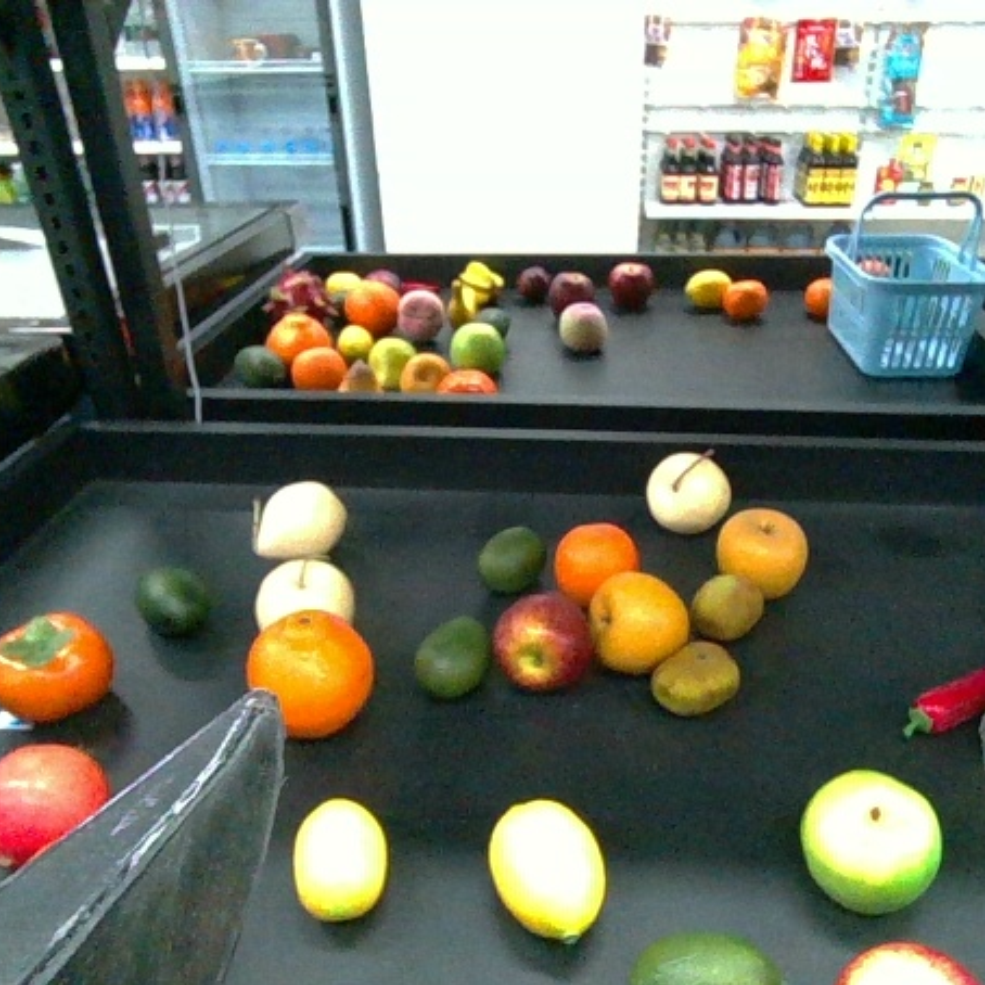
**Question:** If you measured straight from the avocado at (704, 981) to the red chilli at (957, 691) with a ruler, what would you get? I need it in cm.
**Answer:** 34.3 cm.

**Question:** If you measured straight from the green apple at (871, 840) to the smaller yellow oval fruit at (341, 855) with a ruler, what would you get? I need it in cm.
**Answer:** 32.5 cm.

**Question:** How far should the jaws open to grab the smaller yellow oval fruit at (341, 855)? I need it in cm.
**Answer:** 6.1 cm.

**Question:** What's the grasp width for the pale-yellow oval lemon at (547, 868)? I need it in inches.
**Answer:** 3.3 in.

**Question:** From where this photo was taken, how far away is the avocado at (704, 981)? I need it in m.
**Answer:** 0.464 m.

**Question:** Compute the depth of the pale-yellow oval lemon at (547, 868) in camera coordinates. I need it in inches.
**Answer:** 20.5 in.

